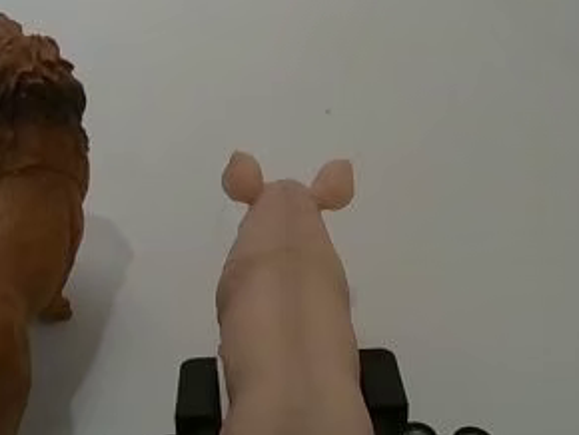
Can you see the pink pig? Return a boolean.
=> True
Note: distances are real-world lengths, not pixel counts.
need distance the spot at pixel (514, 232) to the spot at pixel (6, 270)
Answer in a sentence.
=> distance from the spot at pixel (514, 232) to the spot at pixel (6, 270) is roughly 6.0in
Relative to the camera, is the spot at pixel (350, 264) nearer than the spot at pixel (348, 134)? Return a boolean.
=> True
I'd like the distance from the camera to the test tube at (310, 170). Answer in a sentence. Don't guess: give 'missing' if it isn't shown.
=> missing
